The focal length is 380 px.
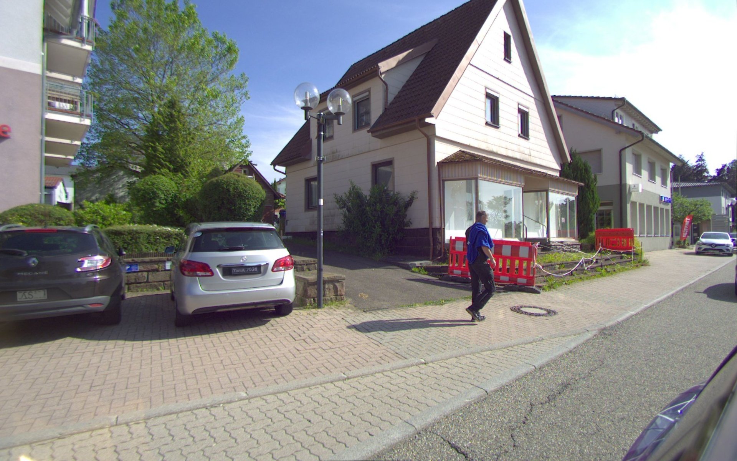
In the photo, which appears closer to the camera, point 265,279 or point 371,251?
point 265,279

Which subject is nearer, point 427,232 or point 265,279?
point 265,279

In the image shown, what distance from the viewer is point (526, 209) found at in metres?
15.6

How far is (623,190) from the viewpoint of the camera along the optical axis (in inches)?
853

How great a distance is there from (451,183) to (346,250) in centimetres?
422

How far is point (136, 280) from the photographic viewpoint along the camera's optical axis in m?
9.39

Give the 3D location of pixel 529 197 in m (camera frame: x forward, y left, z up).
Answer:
(15.80, -6.89, 1.14)

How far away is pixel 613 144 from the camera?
22130mm

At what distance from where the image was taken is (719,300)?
820cm

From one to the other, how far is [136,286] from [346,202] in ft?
22.1

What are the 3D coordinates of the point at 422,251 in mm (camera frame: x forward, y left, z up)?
(12061, -1858, -777)

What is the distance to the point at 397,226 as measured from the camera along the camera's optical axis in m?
12.4

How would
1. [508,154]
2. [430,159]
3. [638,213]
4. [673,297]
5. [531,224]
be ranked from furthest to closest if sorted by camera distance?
[638,213] > [531,224] > [508,154] > [430,159] > [673,297]

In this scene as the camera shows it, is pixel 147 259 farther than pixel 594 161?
No

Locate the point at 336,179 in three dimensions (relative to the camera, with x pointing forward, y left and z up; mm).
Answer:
(15544, 1122, 1819)

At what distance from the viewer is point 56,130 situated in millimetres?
15264

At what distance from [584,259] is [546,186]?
10.8 feet

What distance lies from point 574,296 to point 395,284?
3.85 metres

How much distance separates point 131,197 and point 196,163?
14.1 meters

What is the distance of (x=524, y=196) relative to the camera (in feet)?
50.9

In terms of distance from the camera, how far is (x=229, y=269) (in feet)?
17.7

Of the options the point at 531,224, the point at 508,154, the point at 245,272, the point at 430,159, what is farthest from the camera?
the point at 531,224

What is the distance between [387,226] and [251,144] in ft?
62.6
